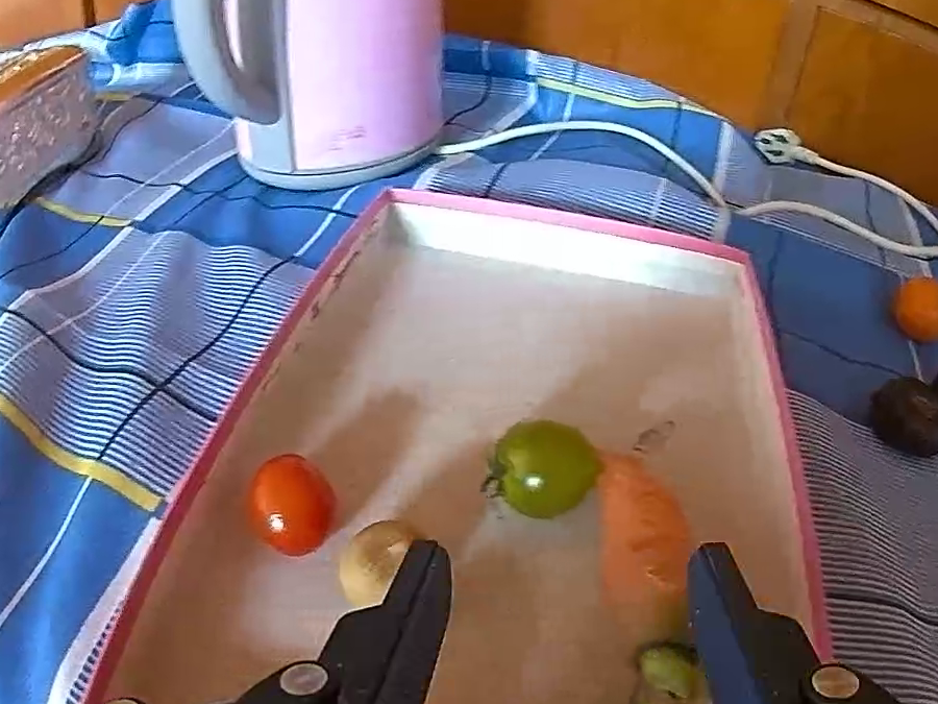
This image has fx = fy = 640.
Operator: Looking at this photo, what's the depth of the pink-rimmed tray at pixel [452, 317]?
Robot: About 27.8 cm.
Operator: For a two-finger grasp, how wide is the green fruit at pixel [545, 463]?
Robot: About 3.2 cm.
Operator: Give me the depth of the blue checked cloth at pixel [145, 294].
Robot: About 26.1 cm.
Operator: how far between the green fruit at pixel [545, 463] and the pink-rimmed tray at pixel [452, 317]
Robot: About 11.0 cm.
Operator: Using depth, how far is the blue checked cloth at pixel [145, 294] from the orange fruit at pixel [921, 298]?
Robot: About 41.7 cm.
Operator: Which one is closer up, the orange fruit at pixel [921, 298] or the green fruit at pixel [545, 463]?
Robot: The green fruit.
